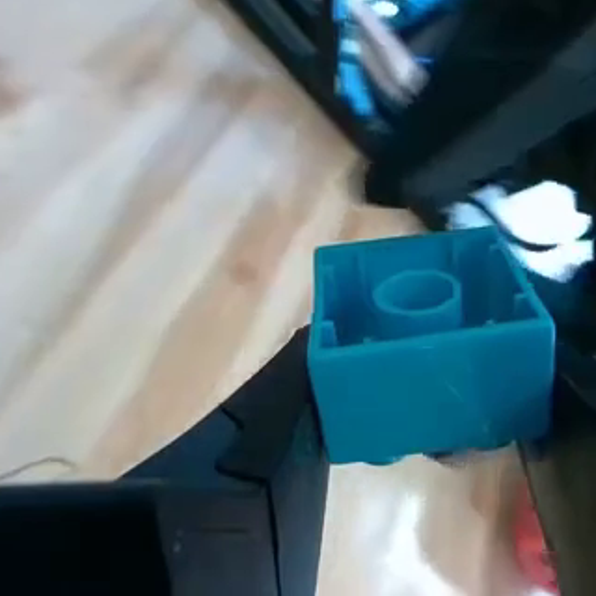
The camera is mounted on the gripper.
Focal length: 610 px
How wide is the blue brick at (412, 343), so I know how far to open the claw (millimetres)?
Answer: 32 mm
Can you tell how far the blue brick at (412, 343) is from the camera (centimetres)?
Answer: 8.0 cm
